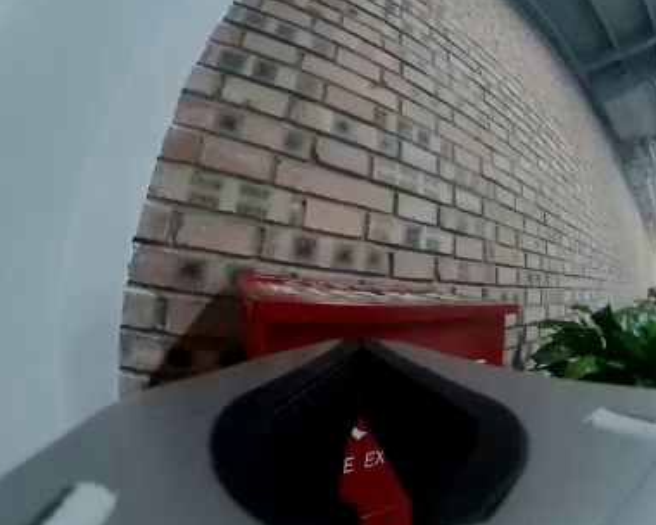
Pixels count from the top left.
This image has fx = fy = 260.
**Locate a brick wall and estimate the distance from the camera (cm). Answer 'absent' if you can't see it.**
(x=392, y=149), 49.4 cm

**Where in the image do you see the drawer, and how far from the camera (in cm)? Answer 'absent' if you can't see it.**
absent

